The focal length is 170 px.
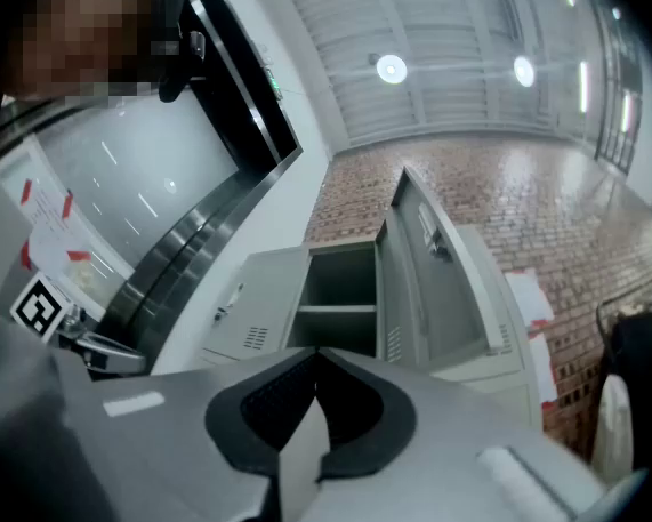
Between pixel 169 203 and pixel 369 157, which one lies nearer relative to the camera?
pixel 169 203

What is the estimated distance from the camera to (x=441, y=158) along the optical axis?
179.4cm

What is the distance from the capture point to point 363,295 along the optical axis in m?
0.747

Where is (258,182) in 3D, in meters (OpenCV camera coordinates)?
(-0.394, -0.466, 0.925)

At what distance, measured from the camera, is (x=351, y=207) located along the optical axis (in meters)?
1.559

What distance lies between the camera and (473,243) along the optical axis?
0.424 metres

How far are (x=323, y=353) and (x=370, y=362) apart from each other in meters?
0.028

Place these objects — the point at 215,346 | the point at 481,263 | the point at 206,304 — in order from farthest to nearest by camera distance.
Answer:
the point at 206,304 > the point at 215,346 > the point at 481,263

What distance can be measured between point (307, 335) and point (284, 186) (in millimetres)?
1117

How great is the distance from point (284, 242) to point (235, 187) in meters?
0.484

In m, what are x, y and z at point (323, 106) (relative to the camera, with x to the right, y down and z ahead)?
(-0.022, -2.848, 2.568)

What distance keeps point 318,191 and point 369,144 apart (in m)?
2.044

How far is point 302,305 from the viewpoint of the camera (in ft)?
1.703

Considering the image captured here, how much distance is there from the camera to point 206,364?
0.411 metres

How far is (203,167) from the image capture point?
2.534 ft

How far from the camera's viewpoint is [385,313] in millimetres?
388

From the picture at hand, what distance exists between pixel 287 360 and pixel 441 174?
2.137m

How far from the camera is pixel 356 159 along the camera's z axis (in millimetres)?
2523

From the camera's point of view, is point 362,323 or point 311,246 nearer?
point 362,323

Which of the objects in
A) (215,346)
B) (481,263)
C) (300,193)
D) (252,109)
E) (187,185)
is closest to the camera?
(481,263)

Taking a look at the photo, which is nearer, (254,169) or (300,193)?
(254,169)

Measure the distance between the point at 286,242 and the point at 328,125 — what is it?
2.962 metres

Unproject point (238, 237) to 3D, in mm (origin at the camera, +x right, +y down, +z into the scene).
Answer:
(-417, -115, 760)
